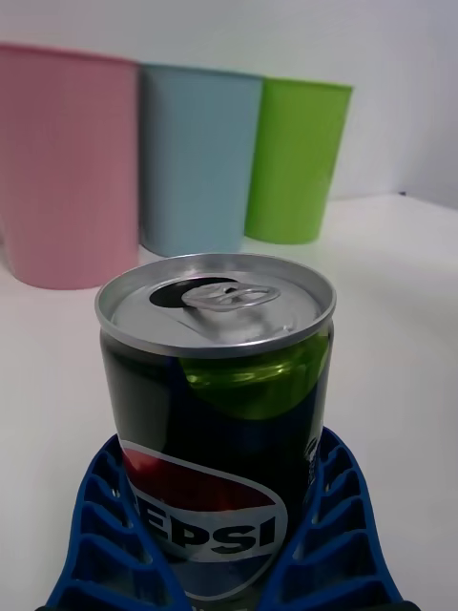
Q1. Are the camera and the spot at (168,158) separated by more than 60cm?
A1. No

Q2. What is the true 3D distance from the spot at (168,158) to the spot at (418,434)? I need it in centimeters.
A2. 37.9cm or so.

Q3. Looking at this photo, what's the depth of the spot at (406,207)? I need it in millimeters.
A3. I'd estimate 861mm.

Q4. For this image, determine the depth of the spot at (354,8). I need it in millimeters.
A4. It's about 634mm away.

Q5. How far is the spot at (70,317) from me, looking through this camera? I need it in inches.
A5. I'd say 14.4in.

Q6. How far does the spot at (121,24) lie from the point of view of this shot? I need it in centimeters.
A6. I'd estimate 46.0cm.

